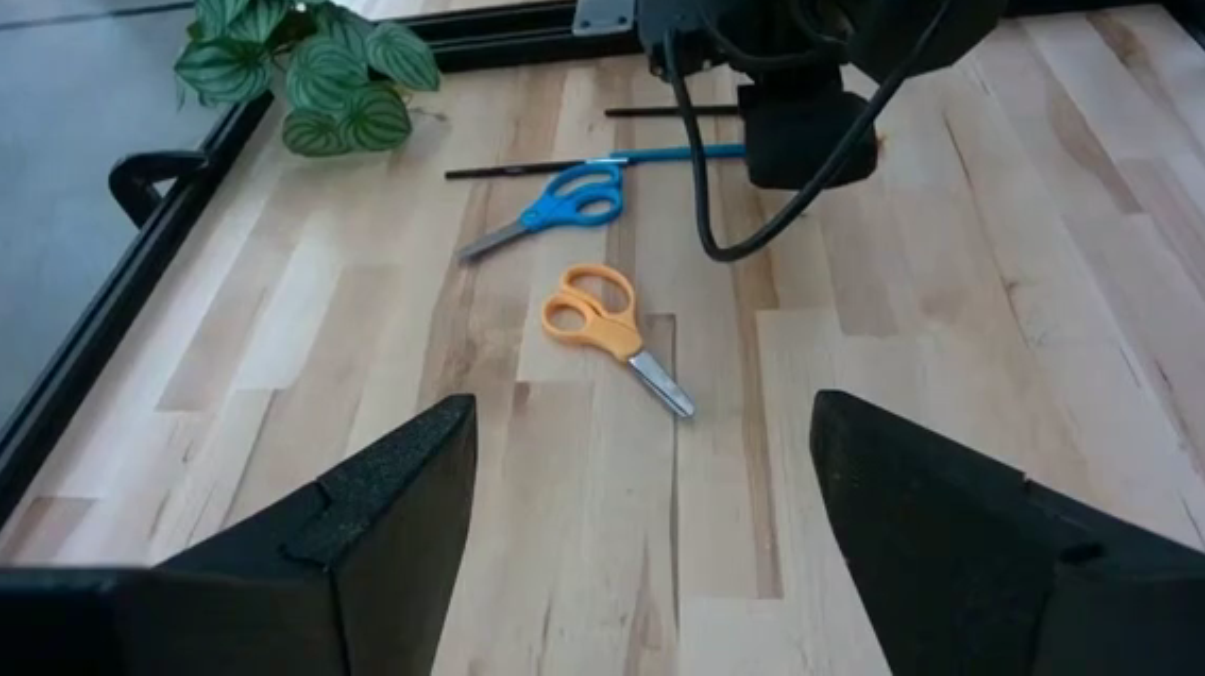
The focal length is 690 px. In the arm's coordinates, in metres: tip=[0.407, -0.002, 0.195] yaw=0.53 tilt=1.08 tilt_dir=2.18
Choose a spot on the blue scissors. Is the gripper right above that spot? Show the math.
Blue scissors: pixel (559, 207)
Going straight down, the gripper lands: below the picture
Gap right in the picture ≈ -0.058 m
Gap up in the picture ≈ 0.288 m
Picture right, in the arm's axes = (cos(yaw), sin(yaw)) = (cos(0.53), sin(0.53)) = (0.863, 0.506)
Picture up, in the arm's axes = (-sin(yaw), cos(yaw)) = (-0.506, 0.863)
Move = gap right × picture right + gap up × picture up = -0.058 × (0.863, 0.506) + 0.288 × (-0.506, 0.863) = (-0.196, 0.219) m
New position = tip + move = (0.407, -0.002) + (-0.196, 0.219) = (0.211, 0.217) m
Distance to move = √((-0.196)² + 0.219²) = 0.294 m
Lined up (within 0.02 m)? 0.294 ≥ 0.02, so no
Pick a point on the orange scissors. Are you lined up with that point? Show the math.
Orange scissors: pixel (606, 332)
Going straight down, the gripper lands: below the picture
Gap right in the picture ≈ -0.030 m
Gap up in the picture ≈ 0.181 m
Picture right, in the arm's axes = (cos(yaw), sin(yaw)) = (cos(0.53), sin(0.53)) = (0.863, 0.506)
Picture up, in the arm's axes = (-sin(yaw), cos(yaw)) = (-0.506, 0.863)
Move = gap right × picture right + gap up × picture up = -0.030 × (0.863, 0.506) + 0.181 × (-0.506, 0.863) = (-0.117, 0.141) m
New position = tip + move = (0.407, -0.002) + (-0.117, 0.141) = (0.290, 0.139) m
Distance to move = √((-0.117)² + 0.141²) = 0.183 m
Lined up (within 0.02 m)? 0.183 ≥ 0.02, so no
